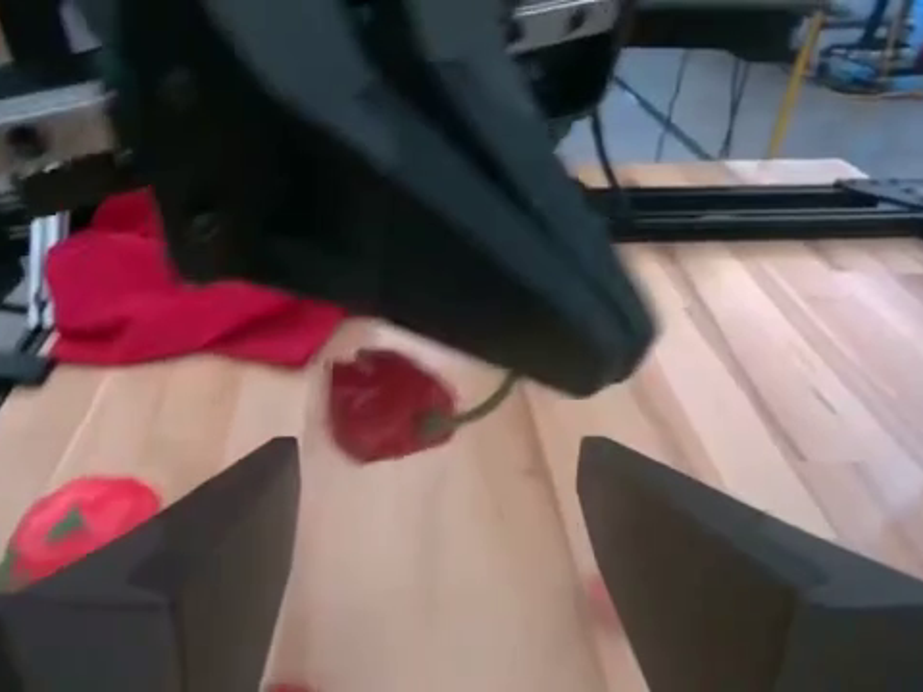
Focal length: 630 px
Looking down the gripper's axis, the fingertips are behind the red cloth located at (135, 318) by 12 in.
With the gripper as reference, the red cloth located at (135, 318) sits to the left.
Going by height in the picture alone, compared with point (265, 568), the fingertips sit higher.
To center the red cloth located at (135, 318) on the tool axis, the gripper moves 7 in left and 3 in down.
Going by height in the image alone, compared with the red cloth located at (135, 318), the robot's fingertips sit lower.
